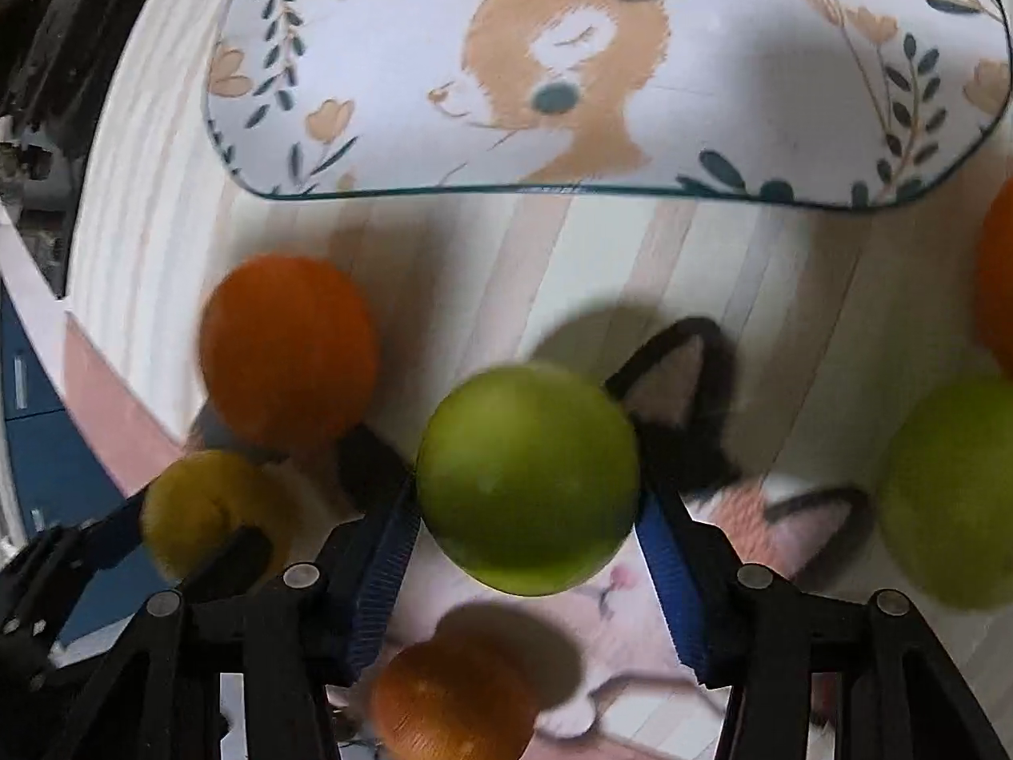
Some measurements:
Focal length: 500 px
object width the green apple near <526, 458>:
2 in
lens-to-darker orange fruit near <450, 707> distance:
5 in
